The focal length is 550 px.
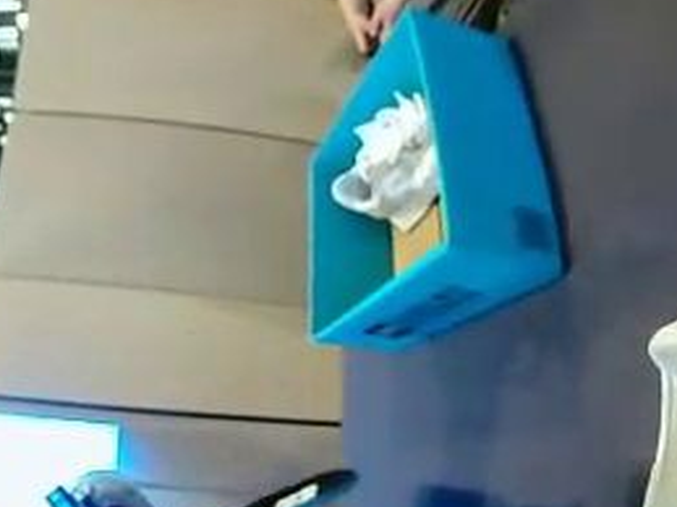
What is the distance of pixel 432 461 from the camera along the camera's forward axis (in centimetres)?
68.0

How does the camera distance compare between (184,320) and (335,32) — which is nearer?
(184,320)

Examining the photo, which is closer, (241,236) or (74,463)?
(74,463)

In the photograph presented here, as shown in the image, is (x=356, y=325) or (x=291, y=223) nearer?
(x=356, y=325)

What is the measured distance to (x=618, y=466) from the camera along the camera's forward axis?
1.315ft

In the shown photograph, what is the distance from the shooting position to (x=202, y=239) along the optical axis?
2.431 m

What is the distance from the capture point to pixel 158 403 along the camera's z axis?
1865 mm

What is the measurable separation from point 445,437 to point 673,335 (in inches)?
17.42

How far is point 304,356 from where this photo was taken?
2.297 m

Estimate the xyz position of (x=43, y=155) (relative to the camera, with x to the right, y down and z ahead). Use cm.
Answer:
(-132.1, -49.9, 225.9)

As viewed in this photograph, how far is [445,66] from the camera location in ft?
1.825

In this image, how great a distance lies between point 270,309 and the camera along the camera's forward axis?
2.464 m

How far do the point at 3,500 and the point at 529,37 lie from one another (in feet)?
6.176

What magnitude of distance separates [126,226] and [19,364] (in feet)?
2.638

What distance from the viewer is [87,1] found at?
2316mm

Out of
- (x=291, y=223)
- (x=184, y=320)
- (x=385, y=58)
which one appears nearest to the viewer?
(x=385, y=58)

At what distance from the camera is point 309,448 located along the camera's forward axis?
2031 mm

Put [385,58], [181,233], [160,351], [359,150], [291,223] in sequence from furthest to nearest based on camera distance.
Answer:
1. [291,223]
2. [181,233]
3. [160,351]
4. [359,150]
5. [385,58]

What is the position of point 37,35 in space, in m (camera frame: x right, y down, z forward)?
(-1.368, -1.132, 2.253)

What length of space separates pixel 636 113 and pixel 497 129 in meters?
0.153

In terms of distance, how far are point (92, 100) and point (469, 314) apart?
229.1cm

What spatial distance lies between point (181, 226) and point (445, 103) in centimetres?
204.4

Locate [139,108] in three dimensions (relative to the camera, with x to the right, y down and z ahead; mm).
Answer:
(-899, -713, 2435)
